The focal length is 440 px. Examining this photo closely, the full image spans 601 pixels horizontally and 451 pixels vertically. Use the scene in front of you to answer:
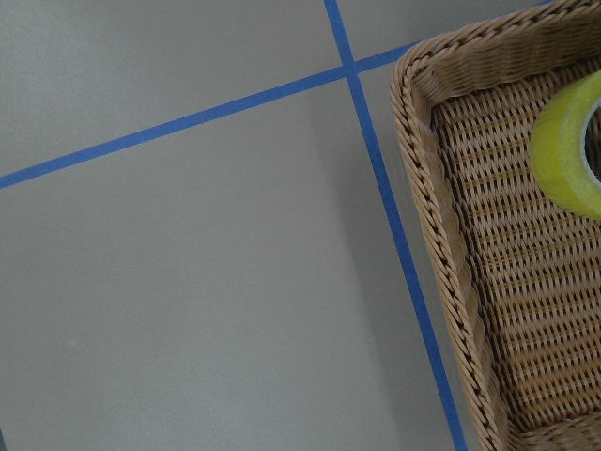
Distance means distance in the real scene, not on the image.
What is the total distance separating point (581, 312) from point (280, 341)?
237 millimetres

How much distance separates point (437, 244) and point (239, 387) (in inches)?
8.22

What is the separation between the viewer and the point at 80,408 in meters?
0.387

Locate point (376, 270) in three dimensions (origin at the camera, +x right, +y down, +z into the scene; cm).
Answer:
(6.3, 3.6, 36.5)

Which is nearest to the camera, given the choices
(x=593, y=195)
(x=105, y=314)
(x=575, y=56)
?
(x=593, y=195)

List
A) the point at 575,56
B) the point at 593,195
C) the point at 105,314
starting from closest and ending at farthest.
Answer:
the point at 593,195 → the point at 575,56 → the point at 105,314

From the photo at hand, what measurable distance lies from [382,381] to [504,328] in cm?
10.6

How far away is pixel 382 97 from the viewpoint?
36.1 centimetres

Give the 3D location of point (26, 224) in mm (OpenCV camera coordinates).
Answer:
(-245, -3, 388)

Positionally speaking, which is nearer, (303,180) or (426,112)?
(426,112)

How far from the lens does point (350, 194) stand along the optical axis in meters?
0.365

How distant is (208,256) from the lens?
377mm

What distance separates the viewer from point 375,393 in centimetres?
36.6

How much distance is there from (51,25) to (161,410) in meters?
0.350

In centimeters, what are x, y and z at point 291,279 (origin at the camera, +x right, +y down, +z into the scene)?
(-0.8, 4.4, 37.1)

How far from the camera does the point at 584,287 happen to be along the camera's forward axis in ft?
1.082

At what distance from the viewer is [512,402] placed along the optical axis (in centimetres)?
33.5

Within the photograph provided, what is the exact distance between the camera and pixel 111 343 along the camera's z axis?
385 millimetres

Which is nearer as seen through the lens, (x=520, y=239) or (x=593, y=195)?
(x=593, y=195)

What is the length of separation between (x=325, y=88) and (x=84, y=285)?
0.890ft

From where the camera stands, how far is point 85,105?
38.1cm

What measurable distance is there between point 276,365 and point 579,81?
1.041 feet

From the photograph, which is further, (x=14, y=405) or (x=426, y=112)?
(x=14, y=405)
